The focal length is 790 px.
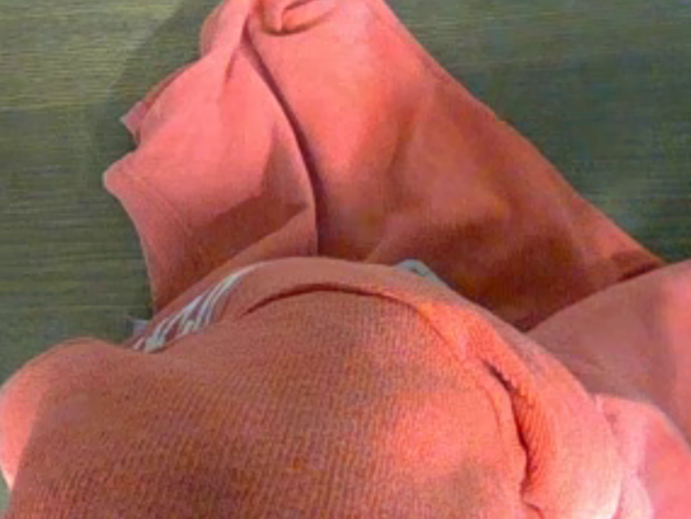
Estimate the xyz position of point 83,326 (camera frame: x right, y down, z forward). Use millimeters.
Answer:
(-125, 32, 363)

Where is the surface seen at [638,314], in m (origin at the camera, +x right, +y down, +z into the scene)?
(0.115, 0.022, 0.346)

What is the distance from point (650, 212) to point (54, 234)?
11.11 inches

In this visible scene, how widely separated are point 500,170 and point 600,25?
0.321ft

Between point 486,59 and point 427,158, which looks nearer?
point 427,158

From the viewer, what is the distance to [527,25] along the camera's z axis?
40.8cm

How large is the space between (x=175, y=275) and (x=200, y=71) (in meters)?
0.097

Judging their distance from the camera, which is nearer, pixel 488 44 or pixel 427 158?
pixel 427 158

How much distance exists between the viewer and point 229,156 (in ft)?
1.199

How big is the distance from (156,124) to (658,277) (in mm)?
225

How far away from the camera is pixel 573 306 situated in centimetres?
34.8

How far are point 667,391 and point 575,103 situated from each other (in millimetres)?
144

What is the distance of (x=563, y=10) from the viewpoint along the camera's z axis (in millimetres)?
411

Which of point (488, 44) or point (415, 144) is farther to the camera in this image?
point (488, 44)

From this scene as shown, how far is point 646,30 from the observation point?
0.414 m

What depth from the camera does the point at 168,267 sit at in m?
0.359

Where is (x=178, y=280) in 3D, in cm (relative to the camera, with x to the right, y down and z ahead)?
(-7.8, 1.0, 35.9)

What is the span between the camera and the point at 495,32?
40.6 centimetres

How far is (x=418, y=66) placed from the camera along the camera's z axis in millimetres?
383

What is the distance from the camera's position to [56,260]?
0.366 metres
